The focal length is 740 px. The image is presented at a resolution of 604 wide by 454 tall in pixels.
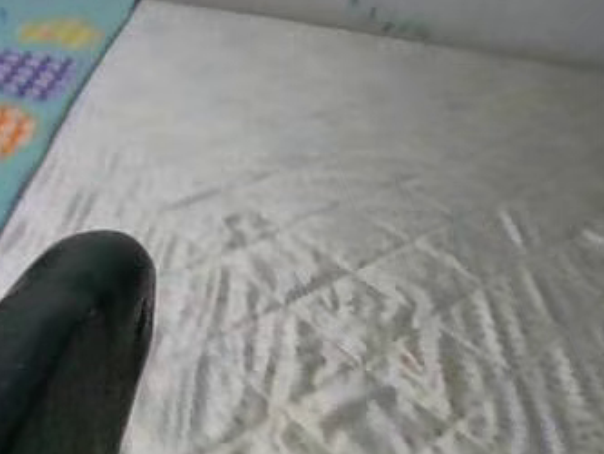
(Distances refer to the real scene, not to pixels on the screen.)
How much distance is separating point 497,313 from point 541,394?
0.108 m

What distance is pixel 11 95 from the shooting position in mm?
924

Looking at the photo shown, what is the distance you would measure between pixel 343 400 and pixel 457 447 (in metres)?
0.094

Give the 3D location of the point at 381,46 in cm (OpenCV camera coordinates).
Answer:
(14.4, -32.3, 132.2)

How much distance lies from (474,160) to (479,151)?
0.037 meters

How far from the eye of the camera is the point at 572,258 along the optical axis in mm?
806

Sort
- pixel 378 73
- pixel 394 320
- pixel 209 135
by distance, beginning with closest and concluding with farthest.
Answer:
1. pixel 394 320
2. pixel 209 135
3. pixel 378 73

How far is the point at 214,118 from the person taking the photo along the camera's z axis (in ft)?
3.161

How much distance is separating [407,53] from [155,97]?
0.511 meters

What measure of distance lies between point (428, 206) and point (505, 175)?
16.2 cm

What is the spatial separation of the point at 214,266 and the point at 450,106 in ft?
1.890

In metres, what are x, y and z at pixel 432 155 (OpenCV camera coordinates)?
(0.174, -0.095, 0.975)

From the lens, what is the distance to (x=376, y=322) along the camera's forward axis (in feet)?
2.179

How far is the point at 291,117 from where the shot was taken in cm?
100.6

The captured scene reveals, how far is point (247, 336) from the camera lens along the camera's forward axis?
2.048 ft

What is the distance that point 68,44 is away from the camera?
3.541ft

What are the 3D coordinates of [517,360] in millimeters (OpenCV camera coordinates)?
(192, 119, 646)

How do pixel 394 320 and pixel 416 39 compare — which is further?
pixel 416 39

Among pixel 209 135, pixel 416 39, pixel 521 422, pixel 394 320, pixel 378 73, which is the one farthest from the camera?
pixel 416 39

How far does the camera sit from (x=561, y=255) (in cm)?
81.0

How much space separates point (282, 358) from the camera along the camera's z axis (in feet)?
1.996

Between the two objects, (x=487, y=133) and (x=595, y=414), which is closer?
(x=595, y=414)

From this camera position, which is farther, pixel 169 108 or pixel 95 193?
pixel 169 108
